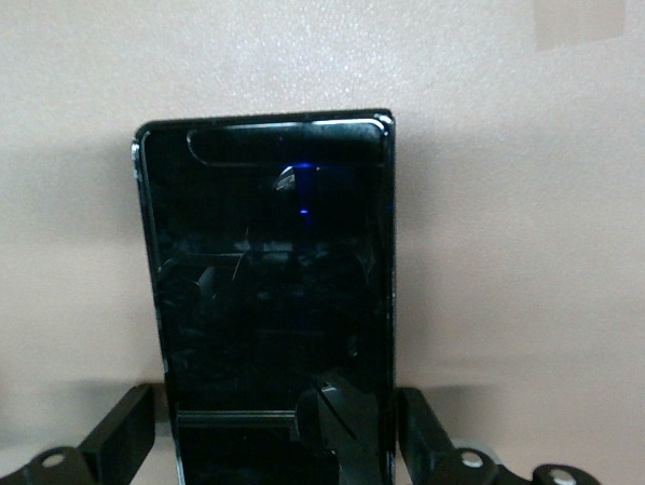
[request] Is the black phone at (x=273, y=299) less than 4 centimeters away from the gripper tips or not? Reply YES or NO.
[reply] NO
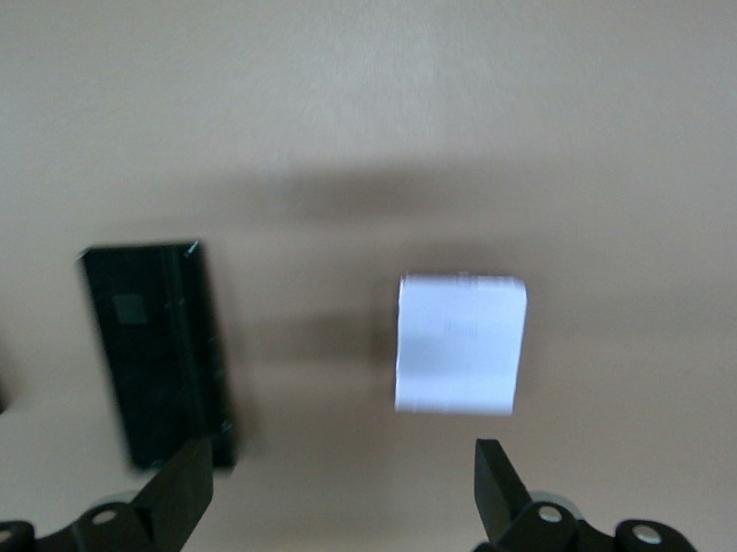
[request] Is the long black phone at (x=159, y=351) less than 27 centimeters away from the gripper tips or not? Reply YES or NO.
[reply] YES
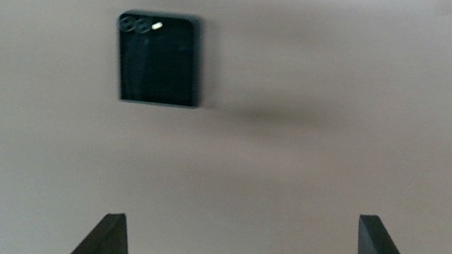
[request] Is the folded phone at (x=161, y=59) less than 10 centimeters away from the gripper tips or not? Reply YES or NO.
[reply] NO
